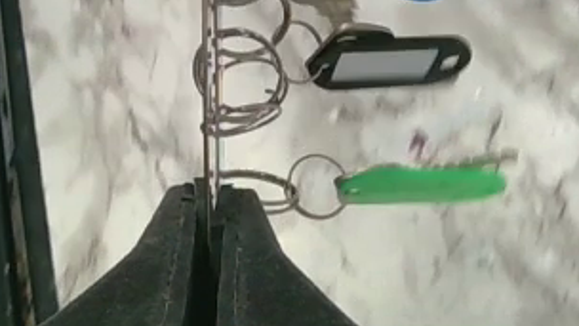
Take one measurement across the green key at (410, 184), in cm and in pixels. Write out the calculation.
True size ≈ 7.6 cm
Edge pixels: (336, 186), (505, 182)
Size in pixels = √((505 - 336)² + (186 - 182)²) = 169 px
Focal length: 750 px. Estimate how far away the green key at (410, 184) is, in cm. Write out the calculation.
Distance = focal length · true size / size in pixels = 750 · 7.6 / 169 = 33.7 cm
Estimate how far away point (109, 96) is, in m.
0.443
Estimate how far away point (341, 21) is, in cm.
38.7
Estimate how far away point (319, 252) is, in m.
0.345
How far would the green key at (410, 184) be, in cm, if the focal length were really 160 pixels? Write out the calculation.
Distance = focal length · true size / size in pixels = 160 · 7.6 / 169 = 7.2 cm
